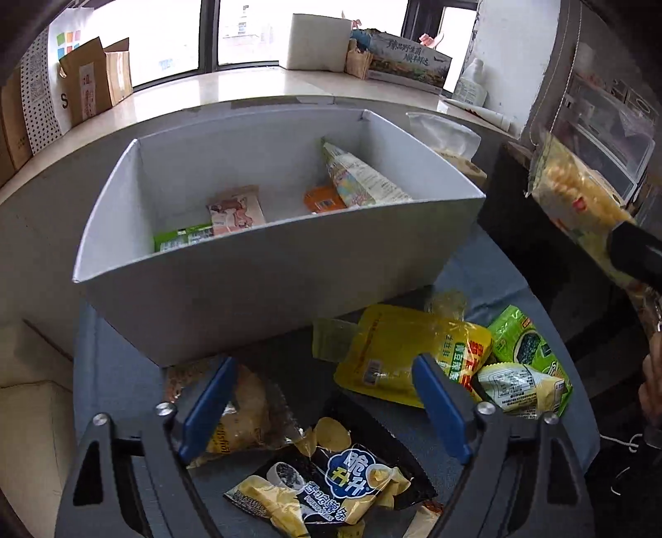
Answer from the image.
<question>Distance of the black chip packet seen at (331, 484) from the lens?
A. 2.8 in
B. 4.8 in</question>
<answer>B</answer>
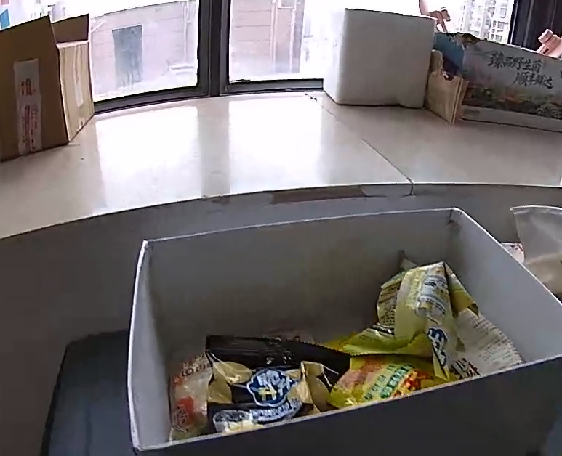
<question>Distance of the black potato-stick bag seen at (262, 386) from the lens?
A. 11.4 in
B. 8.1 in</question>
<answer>A</answer>
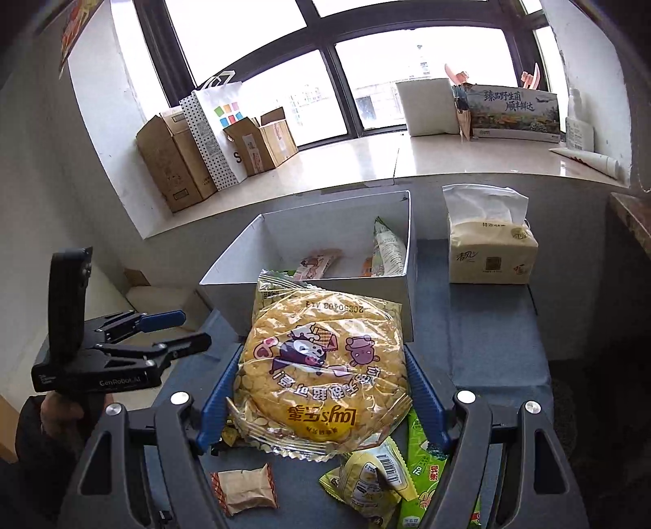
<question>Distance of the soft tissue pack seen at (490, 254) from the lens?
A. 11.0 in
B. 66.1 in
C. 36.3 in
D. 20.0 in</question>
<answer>A</answer>
